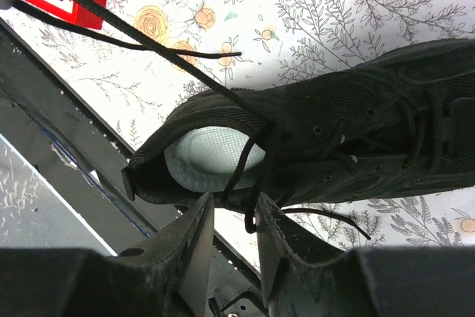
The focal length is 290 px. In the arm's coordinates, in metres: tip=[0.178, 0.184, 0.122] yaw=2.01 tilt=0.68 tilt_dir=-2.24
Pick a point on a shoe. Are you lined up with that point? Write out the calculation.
Shoe: pixel (389, 129)
Where the gripper would land, going straight down: (253, 176)
Gap right in the image ≈ 0.075 m
Gap up in the image ≈ 0.032 m
Image right, in the arm's axes = (cos(yaw), sin(yaw)) = (cos(2.01), sin(2.01)) = (-0.425, 0.905)
Image up, in the arm's axes = (-sin(yaw), cos(yaw)) = (-0.905, -0.425)
Move = gap right * image right + gap up * image up = 0.075 * (-0.425, 0.905) + 0.032 * (-0.905, -0.425) = (-0.061, 0.054) m
New position = tip + move = (0.178, 0.184) + (-0.061, 0.054) = (0.117, 0.238) m
Distance to move = sqrt((-0.061)^2 + 0.054^2) = 0.081 m
Lined up (within 0.02 m)? 0.081 >= 0.02, so no
